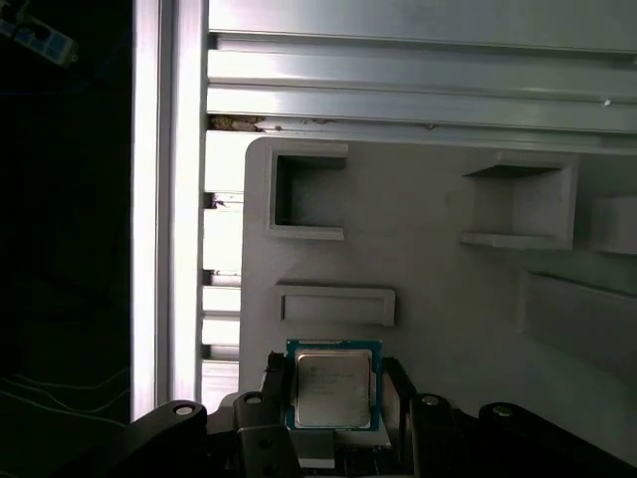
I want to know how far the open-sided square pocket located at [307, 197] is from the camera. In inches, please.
7.7 inches

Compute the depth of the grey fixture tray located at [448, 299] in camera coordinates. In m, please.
0.199 metres

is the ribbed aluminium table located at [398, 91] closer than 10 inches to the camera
yes

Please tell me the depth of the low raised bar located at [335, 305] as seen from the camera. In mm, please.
190 millimetres

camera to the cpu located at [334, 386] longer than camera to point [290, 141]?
no

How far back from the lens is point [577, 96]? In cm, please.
20.0 centimetres

